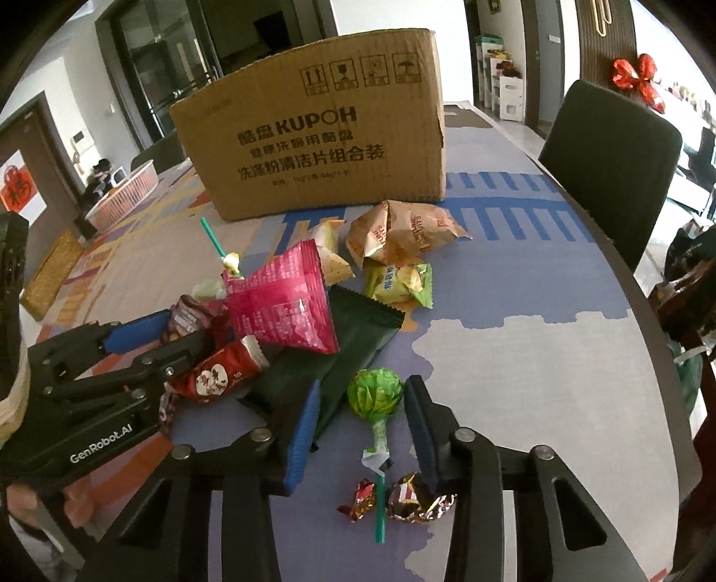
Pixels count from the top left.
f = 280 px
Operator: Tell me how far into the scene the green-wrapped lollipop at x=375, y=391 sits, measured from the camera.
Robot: about 11.0 centimetres
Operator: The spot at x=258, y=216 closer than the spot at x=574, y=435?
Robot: no
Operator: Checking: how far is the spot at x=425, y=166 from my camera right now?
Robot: about 19.0 centimetres
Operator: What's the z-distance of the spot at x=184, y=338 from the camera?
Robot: about 12.9 centimetres
